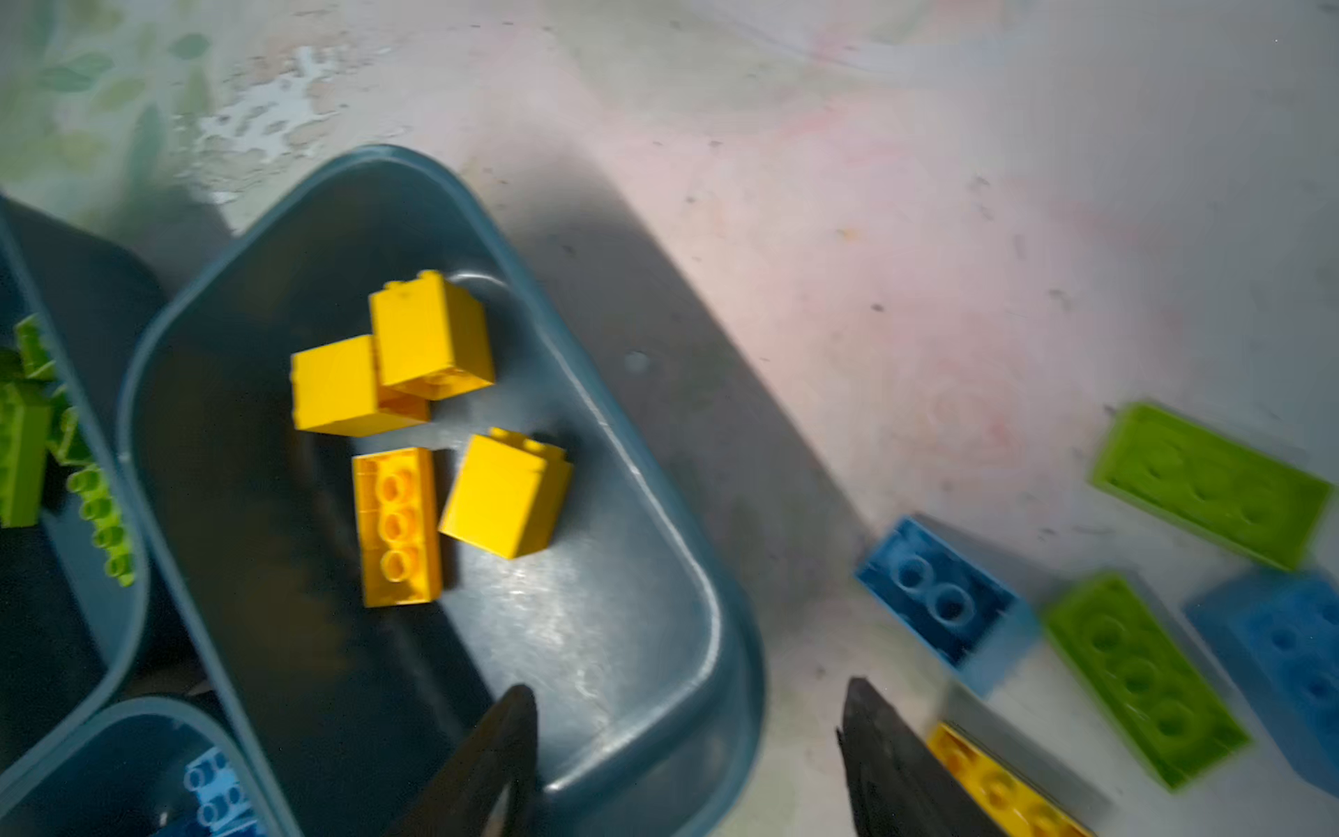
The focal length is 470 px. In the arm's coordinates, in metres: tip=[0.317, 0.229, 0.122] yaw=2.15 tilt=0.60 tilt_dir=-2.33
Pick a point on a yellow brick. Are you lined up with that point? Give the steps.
Yellow brick: pixel (509, 489)
Spot straight below the gripper: (711, 595)
Offset right in the image ≈ -0.075 m
Offset up in the image ≈ 0.041 m
Image right, in the arm's axes = (cos(yaw), sin(yaw)) = (cos(2.15), sin(2.15)) = (-0.547, 0.837)
Image up, in the arm's axes = (-sin(yaw), cos(yaw)) = (-0.837, -0.547)
Move = offset right × image right + offset up × image up = -0.075 × (-0.547, 0.837) + 0.041 × (-0.837, -0.547) = (0.007, -0.085) m
Target = tip + move = (0.317, 0.229) + (0.007, -0.085) = (0.324, 0.144) m
Distance to move = √(0.007² + (-0.085)²) = 0.085 m
Lined up (within 0.02 m)? 0.085 ≥ 0.02, so no
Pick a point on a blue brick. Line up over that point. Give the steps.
Blue brick: pixel (978, 626)
Spot straight below the gripper: (711, 595)
Offset right in the image ≈ 0.094 m
Offset up in the image ≈ -0.003 m
Image right, in the arm's axes = (cos(yaw), sin(yaw)) = (cos(2.15), sin(2.15)) = (-0.547, 0.837)
Image up, in the arm's axes = (-sin(yaw), cos(yaw)) = (-0.837, -0.547)
Move = offset right × image right + offset up × image up = 0.094 × (-0.547, 0.837) + (-0.003) × (-0.837, -0.547) = (-0.049, 0.080) m
Target = tip + move = (0.317, 0.229) + (-0.049, 0.080) = (0.268, 0.309) m
Distance to move = √((-0.049)² + 0.080²) = 0.094 m
Lined up before the move (within 0.02 m)? 0.094 ≥ 0.02, so no
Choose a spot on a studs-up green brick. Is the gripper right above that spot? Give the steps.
Studs-up green brick: pixel (1160, 702)
Spot straight below the gripper: (711, 595)
Offset right in the image ≈ 0.159 m
Offset up in the image ≈ -0.029 m
Image right, in the arm's axes = (cos(yaw), sin(yaw)) = (cos(2.15), sin(2.15)) = (-0.547, 0.837)
Image up, in the arm's axes = (-sin(yaw), cos(yaw)) = (-0.837, -0.547)
Move = offset right × image right + offset up × image up = 0.159 × (-0.547, 0.837) + (-0.029) × (-0.837, -0.547) = (-0.063, 0.149) m
Target = tip + move = (0.317, 0.229) + (-0.063, 0.149) = (0.254, 0.378) m
Distance to move = √((-0.063)² + 0.149²) = 0.162 m
Lined up (within 0.02 m)? 0.162 ≥ 0.02, so no
